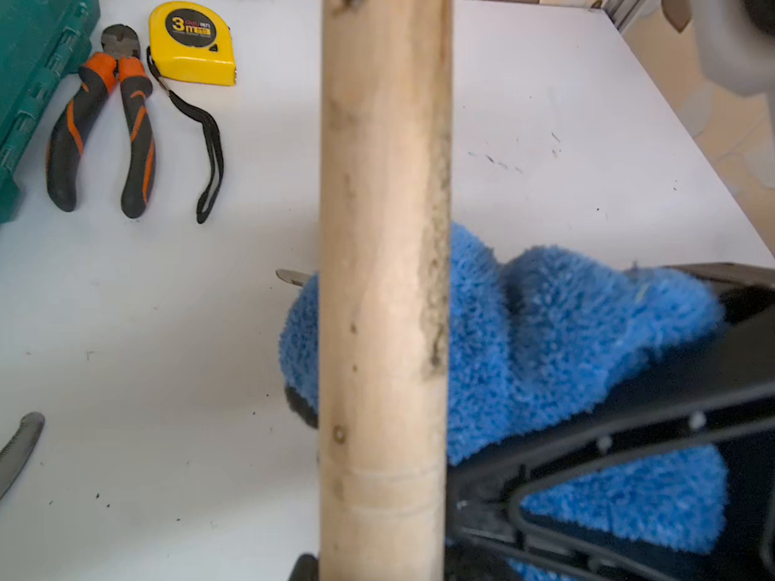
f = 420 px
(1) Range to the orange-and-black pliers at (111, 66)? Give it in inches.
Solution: 11 in
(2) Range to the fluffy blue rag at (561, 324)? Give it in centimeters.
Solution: 8 cm
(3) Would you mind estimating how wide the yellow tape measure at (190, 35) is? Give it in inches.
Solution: 2 in
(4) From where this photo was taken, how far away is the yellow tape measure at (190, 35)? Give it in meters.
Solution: 0.31 m
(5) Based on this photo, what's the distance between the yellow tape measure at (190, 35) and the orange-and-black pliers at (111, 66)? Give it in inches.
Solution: 2 in
